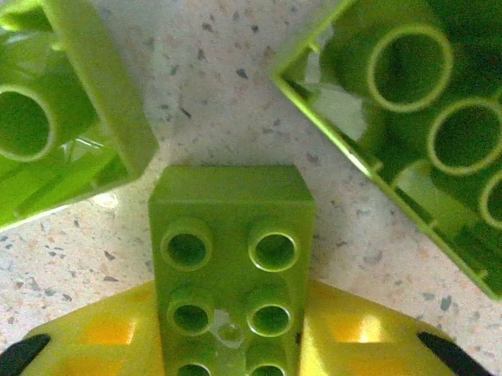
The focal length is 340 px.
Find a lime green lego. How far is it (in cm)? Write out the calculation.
Pixel: (233, 226)
Edges: (154, 271), (307, 271)
Apparent size = 307 − 154 = 153 px
Real size ≈ 3.1 cm
Distance from the camera = focal length × real size ÷ apparent size = 340 × 3.1 ÷ 153 = 6.9 cm
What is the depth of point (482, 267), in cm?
6.5
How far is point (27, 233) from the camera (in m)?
0.09
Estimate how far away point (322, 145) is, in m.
0.08
